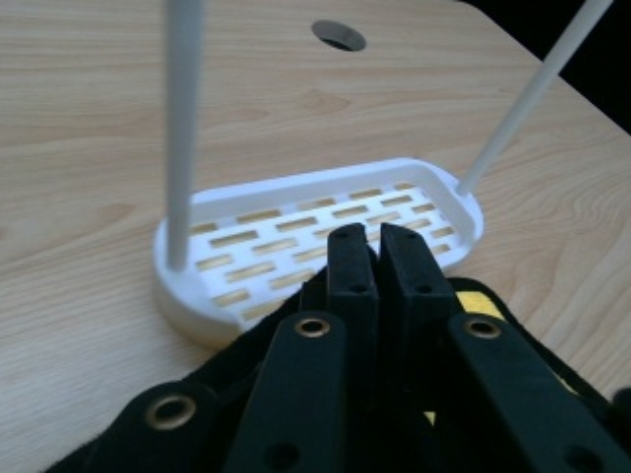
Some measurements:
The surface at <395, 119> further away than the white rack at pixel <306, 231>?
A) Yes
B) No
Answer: A
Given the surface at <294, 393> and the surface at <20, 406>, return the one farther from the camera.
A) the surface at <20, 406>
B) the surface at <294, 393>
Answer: A
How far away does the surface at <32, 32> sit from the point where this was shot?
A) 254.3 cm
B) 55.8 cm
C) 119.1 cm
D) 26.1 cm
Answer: D
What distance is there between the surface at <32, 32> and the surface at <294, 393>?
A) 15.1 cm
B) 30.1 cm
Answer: B
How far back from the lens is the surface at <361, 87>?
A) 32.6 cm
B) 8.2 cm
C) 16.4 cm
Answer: A
